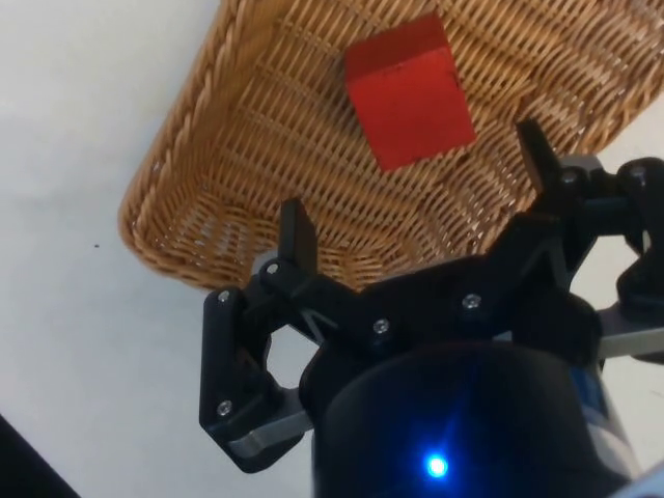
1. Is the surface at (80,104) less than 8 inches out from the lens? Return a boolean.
False
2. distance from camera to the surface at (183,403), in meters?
0.532 meters
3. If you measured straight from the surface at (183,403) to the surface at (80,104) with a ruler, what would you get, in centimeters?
26.9 centimeters
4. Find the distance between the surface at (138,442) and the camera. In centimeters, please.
56.8 centimeters
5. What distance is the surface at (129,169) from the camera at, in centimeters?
39.0 centimeters
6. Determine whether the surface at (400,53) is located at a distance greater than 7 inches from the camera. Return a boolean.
True
